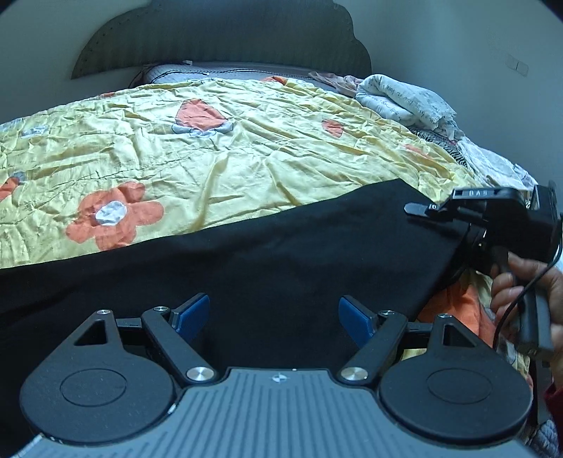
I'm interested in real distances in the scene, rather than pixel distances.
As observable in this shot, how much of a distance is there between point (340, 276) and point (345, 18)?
1.901 m

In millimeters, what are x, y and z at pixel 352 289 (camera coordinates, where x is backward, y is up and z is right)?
(-196, -42, 57)

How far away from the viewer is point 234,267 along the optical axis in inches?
7.57

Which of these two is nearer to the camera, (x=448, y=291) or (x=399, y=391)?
(x=399, y=391)

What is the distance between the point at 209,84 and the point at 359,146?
17.42 inches

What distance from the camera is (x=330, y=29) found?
1.305 metres

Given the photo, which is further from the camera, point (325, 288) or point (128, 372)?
point (325, 288)

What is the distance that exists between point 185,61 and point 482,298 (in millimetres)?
1392

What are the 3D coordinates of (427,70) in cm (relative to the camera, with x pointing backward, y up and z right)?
(-136.6, 117.2, 105.4)

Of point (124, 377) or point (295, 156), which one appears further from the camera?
point (295, 156)

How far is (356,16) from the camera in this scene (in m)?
1.328

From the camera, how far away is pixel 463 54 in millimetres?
1097

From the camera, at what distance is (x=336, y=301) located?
0.185 m

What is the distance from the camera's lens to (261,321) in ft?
0.546

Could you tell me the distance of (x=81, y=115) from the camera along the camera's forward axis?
373 millimetres

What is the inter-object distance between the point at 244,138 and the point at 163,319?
33.1cm

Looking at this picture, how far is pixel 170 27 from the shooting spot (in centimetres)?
90.4

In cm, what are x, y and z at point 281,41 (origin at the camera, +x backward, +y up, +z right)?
(-124.1, 115.4, 1.6)

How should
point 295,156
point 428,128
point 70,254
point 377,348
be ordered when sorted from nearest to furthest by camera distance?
point 377,348 < point 70,254 < point 295,156 < point 428,128

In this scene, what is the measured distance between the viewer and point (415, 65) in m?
1.411

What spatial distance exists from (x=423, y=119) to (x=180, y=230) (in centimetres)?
92.6

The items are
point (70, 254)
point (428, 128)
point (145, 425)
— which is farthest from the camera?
point (428, 128)

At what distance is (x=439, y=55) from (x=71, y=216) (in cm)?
208.6
